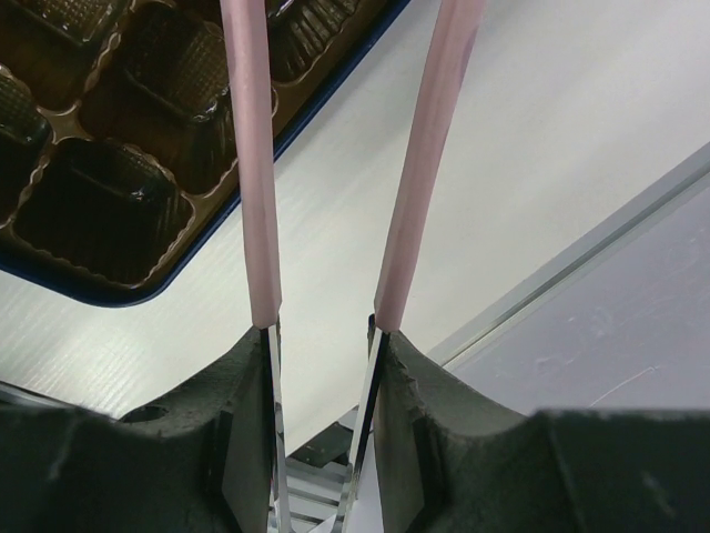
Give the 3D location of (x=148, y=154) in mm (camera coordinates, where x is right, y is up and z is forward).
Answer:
(-62, 33, 140)

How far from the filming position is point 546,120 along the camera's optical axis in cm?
22.0

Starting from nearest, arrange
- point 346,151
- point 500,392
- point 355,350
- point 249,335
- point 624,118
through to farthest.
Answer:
point 249,335, point 346,151, point 624,118, point 355,350, point 500,392

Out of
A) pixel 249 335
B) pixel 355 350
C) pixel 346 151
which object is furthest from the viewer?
pixel 355 350

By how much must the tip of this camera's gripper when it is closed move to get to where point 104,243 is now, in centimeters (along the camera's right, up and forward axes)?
(-7.6, 2.5, 1.0)

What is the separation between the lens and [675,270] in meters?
0.313

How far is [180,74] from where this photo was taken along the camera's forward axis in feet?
0.536

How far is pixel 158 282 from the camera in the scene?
6.08 inches

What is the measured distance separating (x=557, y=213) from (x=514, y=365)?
0.141 metres

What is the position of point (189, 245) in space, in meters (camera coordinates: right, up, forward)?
(-0.053, 0.007, 0.151)

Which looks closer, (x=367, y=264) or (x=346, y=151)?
(x=346, y=151)

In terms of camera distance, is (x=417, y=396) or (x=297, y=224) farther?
(x=297, y=224)

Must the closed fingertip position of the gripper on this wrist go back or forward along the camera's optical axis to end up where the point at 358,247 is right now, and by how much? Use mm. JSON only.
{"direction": "forward", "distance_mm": 89}

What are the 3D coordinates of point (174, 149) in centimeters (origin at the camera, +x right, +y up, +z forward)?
(-5.9, 3.8, 15.3)

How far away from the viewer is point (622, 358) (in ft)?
1.014

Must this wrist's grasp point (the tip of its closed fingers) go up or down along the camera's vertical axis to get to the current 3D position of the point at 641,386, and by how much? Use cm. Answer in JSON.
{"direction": "down", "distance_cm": 5.5}

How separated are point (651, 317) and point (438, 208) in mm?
174

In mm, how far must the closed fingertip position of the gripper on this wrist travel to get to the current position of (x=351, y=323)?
123

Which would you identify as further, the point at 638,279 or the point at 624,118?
the point at 638,279

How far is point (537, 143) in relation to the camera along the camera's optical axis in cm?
22.6

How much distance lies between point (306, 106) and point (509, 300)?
0.211m

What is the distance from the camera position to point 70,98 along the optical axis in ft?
0.401

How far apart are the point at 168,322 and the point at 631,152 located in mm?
247

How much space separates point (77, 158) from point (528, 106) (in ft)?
0.597

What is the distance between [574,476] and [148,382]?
269 mm

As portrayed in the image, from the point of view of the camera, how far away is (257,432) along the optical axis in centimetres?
8.6

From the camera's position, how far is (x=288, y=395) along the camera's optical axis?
0.978ft
